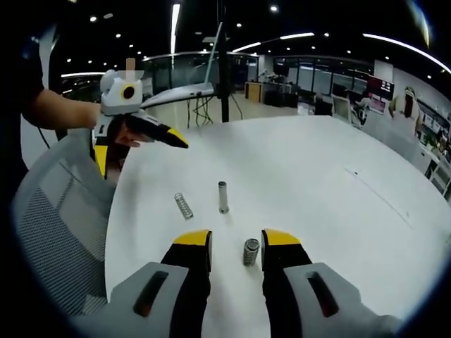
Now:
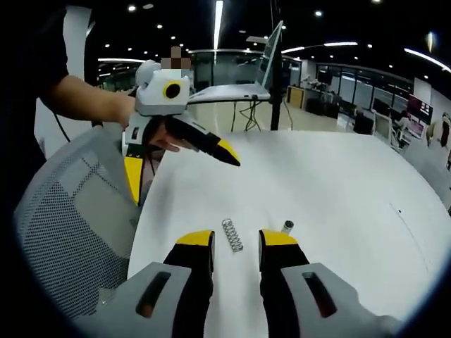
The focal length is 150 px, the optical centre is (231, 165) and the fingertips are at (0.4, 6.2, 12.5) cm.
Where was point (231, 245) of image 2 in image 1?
[183, 215]
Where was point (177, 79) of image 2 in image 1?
[131, 83]
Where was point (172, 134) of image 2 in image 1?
[132, 131]
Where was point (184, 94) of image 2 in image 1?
[138, 94]
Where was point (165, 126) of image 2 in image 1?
[125, 124]
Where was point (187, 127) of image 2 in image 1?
[143, 122]
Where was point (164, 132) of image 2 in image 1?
[125, 130]
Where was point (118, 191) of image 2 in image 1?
[92, 191]
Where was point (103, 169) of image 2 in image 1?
[79, 171]
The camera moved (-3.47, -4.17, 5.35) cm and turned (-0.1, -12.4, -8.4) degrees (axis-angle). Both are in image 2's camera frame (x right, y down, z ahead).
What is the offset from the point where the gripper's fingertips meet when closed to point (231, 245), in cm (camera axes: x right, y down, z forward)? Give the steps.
Match in image 1: (183, 215)
Lens distortion: too large to triangulate
Depth ≈ 18.7 cm
Right of the camera ≈ -0.1 cm
Down from the camera ≈ 11.1 cm
Offset = (right, down, depth) - fingertips = (-0.1, 11.1, 18.7) - (0.4, 6.2, 12.5) = (-0.5, 4.9, 6.2) cm
Between the fingers? no
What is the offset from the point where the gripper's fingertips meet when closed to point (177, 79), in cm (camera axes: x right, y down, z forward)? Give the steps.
Match in image 1: (131, 83)
Lens distortion: too large to triangulate
Depth ≈ 14.8 cm
Right of the camera ≈ -6.4 cm
Down from the camera ≈ -10.2 cm
Offset = (right, down, depth) - fingertips = (-6.4, -10.2, 14.8) - (0.4, 6.2, 12.5) = (-6.8, -16.4, 2.3) cm
Between the fingers? no
